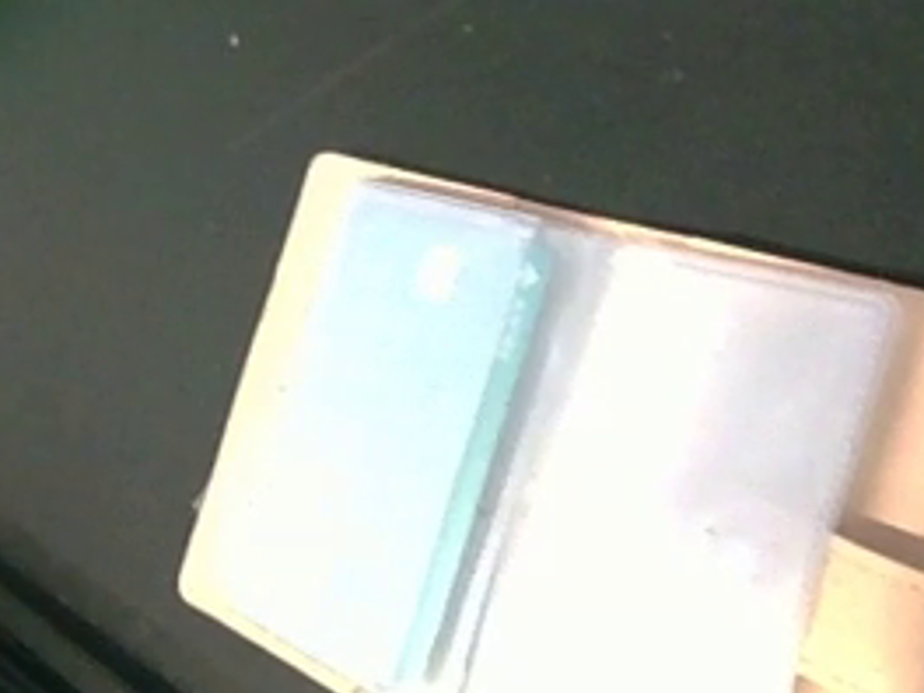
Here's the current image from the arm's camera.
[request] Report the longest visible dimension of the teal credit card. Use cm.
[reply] 9.5 centimeters
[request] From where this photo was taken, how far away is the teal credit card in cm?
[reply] 27.2 centimeters
